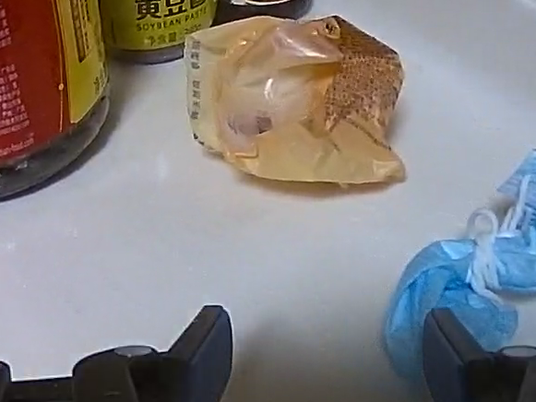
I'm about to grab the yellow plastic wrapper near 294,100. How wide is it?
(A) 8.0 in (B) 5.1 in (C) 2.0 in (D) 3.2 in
D
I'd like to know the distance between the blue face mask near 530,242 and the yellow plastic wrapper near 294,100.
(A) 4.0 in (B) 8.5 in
A
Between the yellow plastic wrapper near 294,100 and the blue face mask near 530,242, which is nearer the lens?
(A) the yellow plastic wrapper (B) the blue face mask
B
